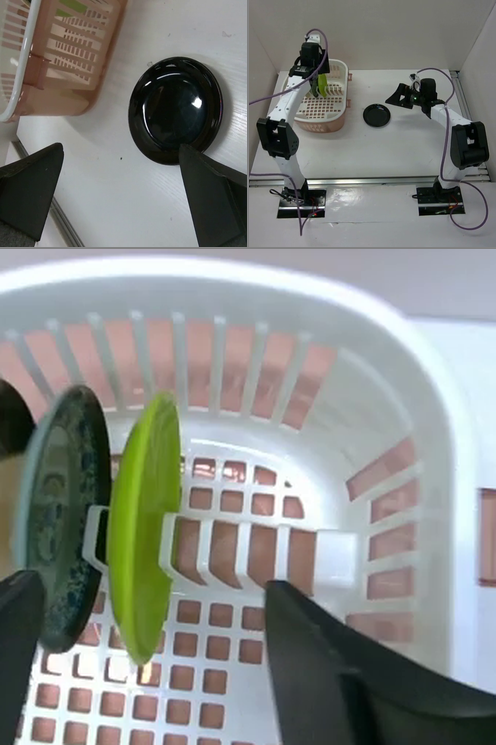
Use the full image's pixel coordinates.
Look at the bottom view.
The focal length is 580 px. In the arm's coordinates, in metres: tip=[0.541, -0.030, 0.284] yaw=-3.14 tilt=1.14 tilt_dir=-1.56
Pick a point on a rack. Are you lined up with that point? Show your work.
Rack: at (188, 282)
Spot straight below the gripper: (175, 642)
Offset right in the picture ≈ 0.009 m
Offset up in the picture ≈ 0.159 m
Picture right, in the arm's axes = (cos(yaw), sin(yaw)) = (cos(-3.14), sin(-3.14)) = (-1.000, -0.002)
Picture up, in the arm's axes = (-sin(yaw), cos(yaw)) = (0.002, -1.000)
Move = offset right × picture right + offset up × picture up = 0.009 × (-1.000, -0.002) + 0.159 × (0.002, -1.000) = (-0.009, -0.159) m
Target = tip + move = (0.541, -0.030) + (-0.009, -0.159) = (0.532, -0.189) m
Distance to move = √((-0.009)² + (-0.159)²) = 0.159 m
Lined up (within 0.02 m)? 0.159 ≥ 0.02, so no
